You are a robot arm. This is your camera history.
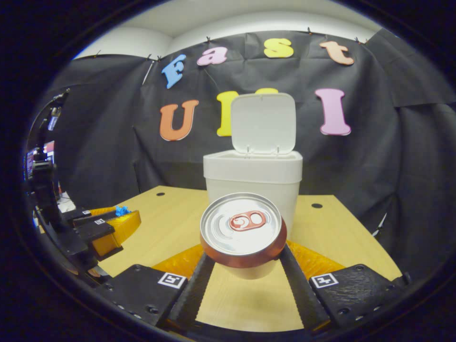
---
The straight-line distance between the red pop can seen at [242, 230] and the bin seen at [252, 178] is 6.9 inches.
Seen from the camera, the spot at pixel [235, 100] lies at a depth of 16.8 inches.
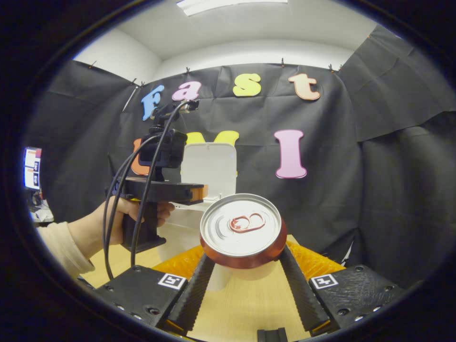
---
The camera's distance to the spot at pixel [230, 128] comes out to 34.3 inches.
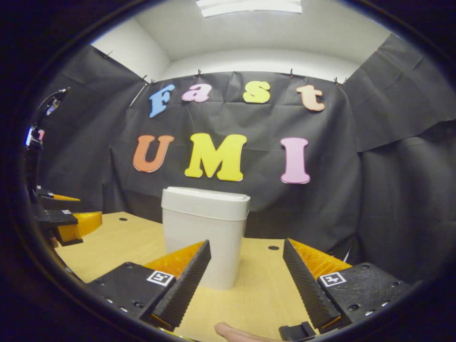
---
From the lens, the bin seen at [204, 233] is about 11.3 inches away.
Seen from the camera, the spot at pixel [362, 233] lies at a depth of 21.2 inches.
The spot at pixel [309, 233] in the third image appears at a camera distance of 28.3 inches.
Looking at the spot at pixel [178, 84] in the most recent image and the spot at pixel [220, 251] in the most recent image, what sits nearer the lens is the spot at pixel [220, 251] in the most recent image.
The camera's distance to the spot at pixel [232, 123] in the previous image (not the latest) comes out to 34.4 inches.
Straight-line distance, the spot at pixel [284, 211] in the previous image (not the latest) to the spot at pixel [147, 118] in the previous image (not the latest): 48.0 inches.
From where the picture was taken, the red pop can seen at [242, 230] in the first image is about 3.8 inches away.
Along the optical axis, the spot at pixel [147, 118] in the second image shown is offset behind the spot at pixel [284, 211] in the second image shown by 10.1 inches.
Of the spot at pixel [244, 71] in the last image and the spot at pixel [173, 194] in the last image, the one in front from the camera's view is the spot at pixel [173, 194] in the last image.
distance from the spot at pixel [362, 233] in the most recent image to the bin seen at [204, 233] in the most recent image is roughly 34.8 inches
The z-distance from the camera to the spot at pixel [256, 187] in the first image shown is 10.5 inches.
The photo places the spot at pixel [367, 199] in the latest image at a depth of 22.1 inches.
